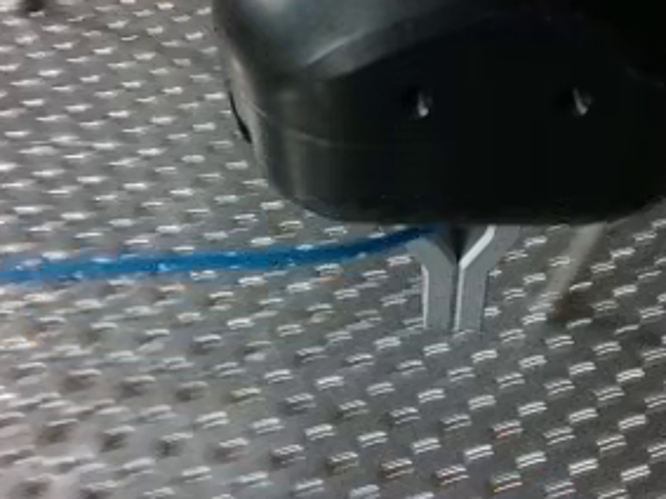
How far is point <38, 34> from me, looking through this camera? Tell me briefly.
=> Estimated at 15 inches.
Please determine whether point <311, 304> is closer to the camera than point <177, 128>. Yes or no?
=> yes
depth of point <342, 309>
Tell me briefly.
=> About 12 inches from the camera.
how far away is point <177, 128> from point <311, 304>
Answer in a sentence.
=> They're about 4 inches apart.
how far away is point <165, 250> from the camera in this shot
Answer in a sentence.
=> It's about 12 inches away.
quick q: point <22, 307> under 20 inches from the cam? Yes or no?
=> yes
